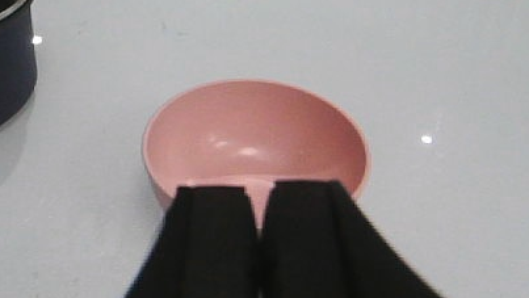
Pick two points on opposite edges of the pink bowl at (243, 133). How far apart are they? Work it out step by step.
Real size: about 13.5 cm
Opposite edges: (143, 152), (368, 152)
Size in the image = 368 - 143 = 225 px
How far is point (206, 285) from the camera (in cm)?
8.7
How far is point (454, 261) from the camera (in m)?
0.40
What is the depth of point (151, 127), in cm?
39.9
